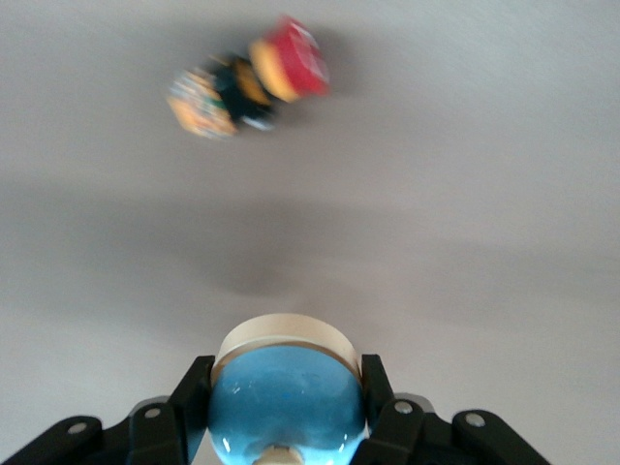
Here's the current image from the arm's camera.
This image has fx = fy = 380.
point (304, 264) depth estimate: 27.4 cm
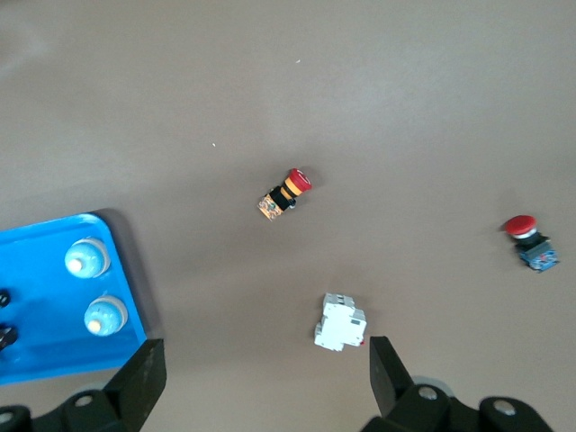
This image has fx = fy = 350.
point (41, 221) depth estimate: 56.7 cm
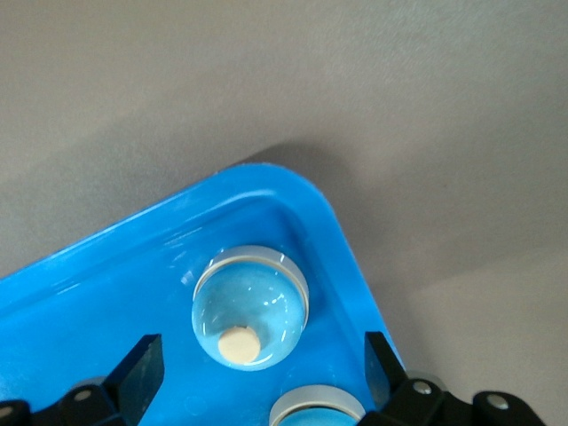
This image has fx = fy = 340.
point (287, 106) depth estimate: 16.9 cm
